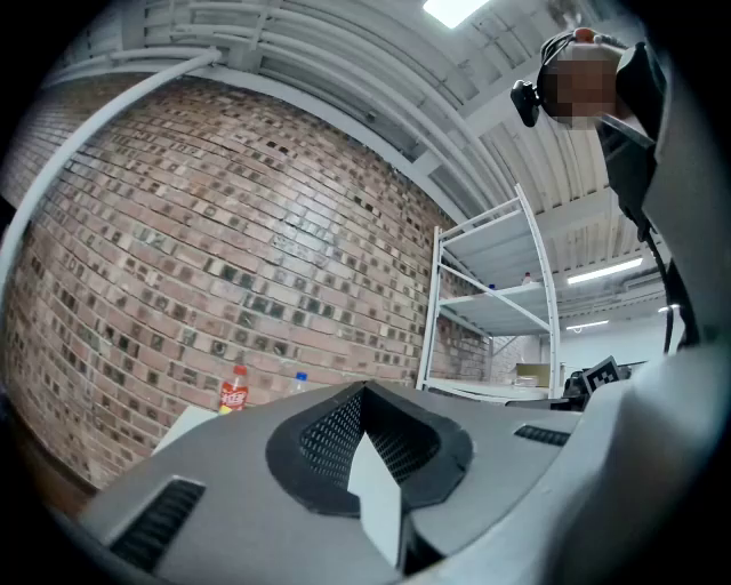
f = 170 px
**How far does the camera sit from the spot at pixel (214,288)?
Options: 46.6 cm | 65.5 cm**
46.6 cm

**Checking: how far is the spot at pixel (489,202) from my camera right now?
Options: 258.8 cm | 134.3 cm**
134.3 cm

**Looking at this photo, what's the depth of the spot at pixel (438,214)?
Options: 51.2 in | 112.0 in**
51.2 in

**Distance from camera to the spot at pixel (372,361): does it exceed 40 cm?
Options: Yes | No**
Yes

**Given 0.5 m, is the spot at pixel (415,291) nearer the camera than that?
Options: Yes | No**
No

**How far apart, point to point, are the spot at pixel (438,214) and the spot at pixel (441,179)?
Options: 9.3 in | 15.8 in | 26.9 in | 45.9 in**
26.9 in

